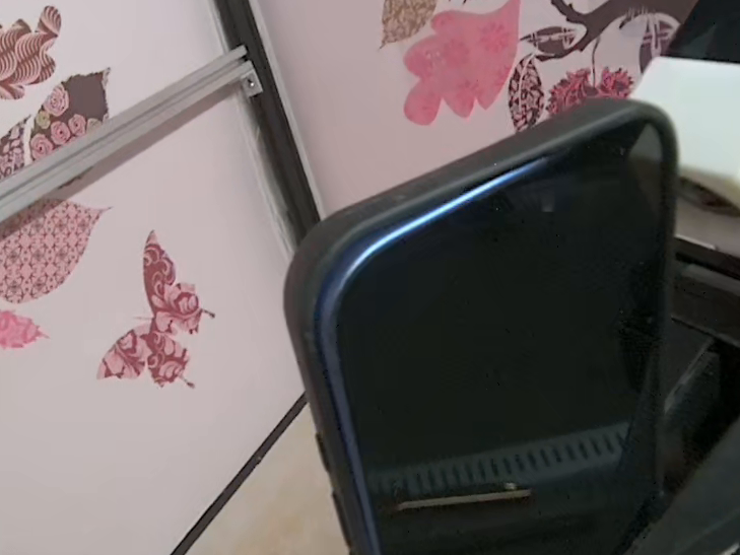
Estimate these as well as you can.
Camera-to-spot at x=660, y=202 range? about 5.2 in
Please report how much more distance separates the camera from the spot at x=739, y=373 than from the spot at x=620, y=282. about 2.1 in
Which is nearer in depth, the spot at x=691, y=182 or the spot at x=730, y=349? the spot at x=691, y=182
Figure out whether the spot at x=205, y=332 or the spot at x=518, y=35 is nearer the camera. the spot at x=518, y=35
From the spot at x=660, y=202, how far is the spot at x=620, y=282? about 0.6 in
